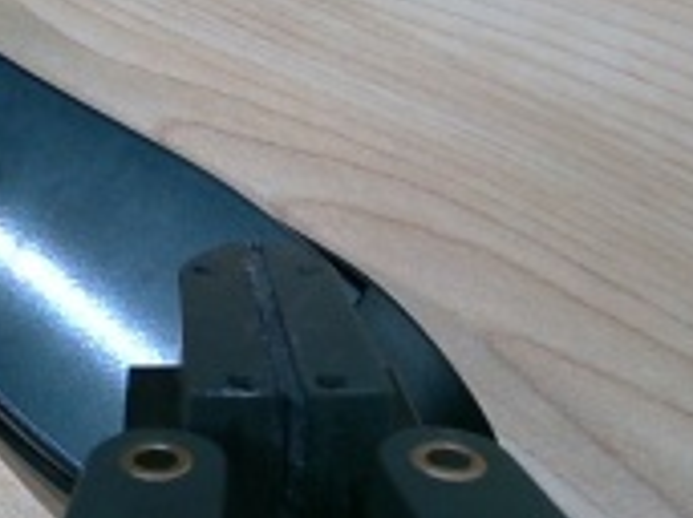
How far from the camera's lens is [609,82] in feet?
0.527

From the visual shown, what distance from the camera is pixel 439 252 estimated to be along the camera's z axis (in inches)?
5.57

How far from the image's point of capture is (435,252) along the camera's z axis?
5.58 inches

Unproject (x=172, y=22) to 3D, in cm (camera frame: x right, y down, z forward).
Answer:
(-3.5, -4.7, 17.2)

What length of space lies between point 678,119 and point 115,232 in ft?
0.307

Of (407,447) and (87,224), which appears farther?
(87,224)

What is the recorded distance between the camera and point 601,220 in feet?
0.475

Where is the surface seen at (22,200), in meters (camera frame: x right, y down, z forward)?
(-0.050, -0.009, 0.130)

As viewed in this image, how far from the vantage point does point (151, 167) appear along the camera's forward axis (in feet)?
0.439

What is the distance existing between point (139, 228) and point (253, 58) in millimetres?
53

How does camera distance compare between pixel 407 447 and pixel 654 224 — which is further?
pixel 654 224

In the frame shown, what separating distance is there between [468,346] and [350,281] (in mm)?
28

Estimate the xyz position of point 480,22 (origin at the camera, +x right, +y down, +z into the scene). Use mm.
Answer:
(24, -44, 170)

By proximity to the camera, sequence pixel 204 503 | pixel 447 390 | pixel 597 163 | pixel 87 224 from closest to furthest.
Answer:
pixel 204 503, pixel 447 390, pixel 87 224, pixel 597 163

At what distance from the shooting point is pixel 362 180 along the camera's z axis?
0.150 metres

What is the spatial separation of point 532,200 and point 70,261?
73mm

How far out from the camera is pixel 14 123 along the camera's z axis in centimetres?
13.9

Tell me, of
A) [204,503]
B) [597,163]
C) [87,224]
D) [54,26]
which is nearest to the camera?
[204,503]

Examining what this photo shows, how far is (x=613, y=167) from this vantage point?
150 millimetres

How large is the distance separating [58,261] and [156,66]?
0.184 feet

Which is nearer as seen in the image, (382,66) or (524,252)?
(524,252)

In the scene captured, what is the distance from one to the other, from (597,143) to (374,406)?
93mm

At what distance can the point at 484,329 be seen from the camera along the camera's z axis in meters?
0.134
